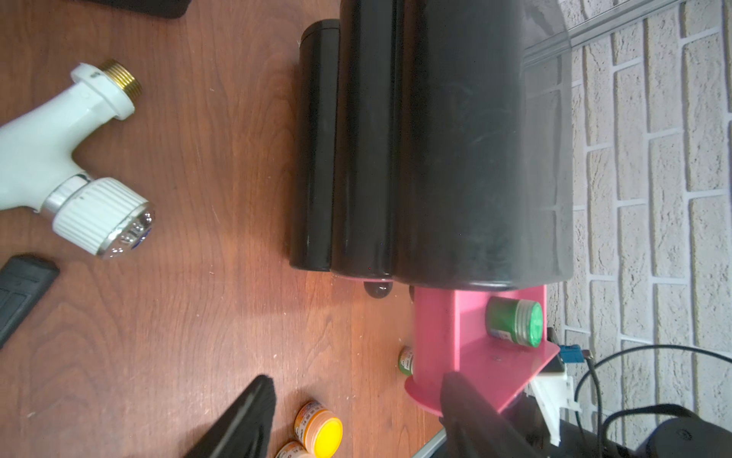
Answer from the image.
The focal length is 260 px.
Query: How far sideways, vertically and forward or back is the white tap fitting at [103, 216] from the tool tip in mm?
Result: 132mm to the left, 37mm up and 58mm forward from the fingertips.
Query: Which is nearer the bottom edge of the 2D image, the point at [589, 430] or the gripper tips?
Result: The point at [589, 430] is nearer the bottom of the 2D image than the gripper tips.
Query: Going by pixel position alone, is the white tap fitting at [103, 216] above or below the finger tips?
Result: The white tap fitting at [103, 216] appears above the finger tips in the camera image.
